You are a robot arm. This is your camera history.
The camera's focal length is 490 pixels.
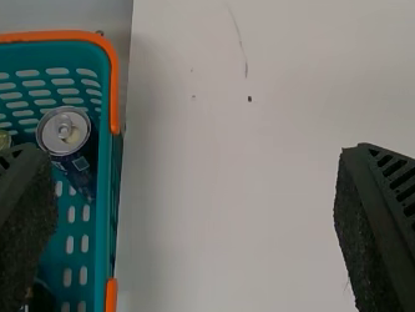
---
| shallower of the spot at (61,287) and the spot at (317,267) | the spot at (317,267) |
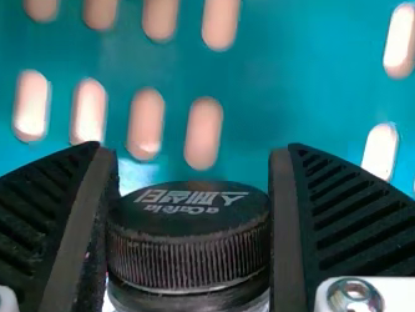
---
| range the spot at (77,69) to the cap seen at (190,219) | 6.3 centimetres |
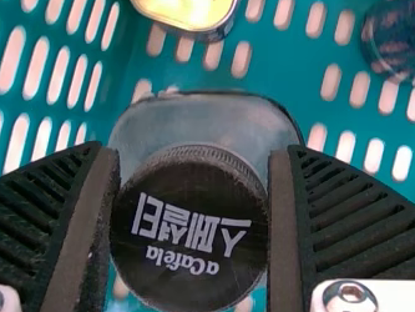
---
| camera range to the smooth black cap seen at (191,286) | 11.3 centimetres |
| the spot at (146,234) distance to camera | 11.3 centimetres |
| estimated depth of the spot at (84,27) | 23.2 centimetres |
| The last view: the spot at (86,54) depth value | 24.1 centimetres |
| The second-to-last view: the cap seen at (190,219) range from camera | 11.0 centimetres |
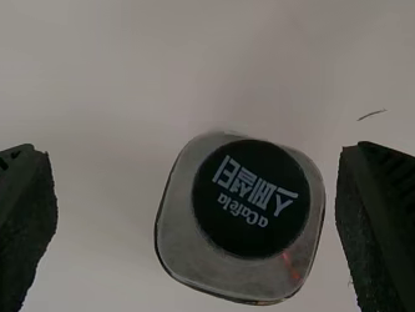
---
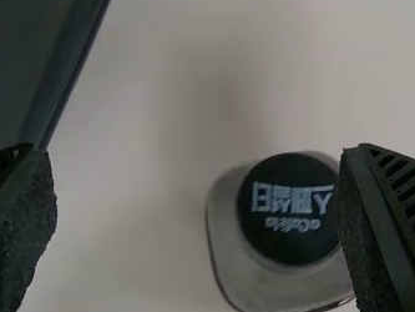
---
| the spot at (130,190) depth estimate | 32.9 centimetres |
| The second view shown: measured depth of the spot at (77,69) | 14.5 centimetres |
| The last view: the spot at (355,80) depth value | 33.4 centimetres |
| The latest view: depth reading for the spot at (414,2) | 34.5 centimetres |
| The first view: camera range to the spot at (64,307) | 56.9 centimetres |
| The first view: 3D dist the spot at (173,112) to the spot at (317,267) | 20.3 centimetres |
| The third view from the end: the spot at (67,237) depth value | 9.2 centimetres |
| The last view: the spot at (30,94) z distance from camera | 31.7 centimetres |
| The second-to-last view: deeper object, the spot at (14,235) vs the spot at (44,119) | the spot at (44,119) |
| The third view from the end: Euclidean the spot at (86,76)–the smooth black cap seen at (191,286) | 16.3 centimetres |
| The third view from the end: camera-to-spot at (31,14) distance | 18.9 centimetres |
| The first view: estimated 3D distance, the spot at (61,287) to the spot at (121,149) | 20.3 centimetres |
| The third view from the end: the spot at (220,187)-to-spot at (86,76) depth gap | 13.8 centimetres |
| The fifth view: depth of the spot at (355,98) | 33.1 centimetres |
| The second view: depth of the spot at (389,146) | 15.0 centimetres |
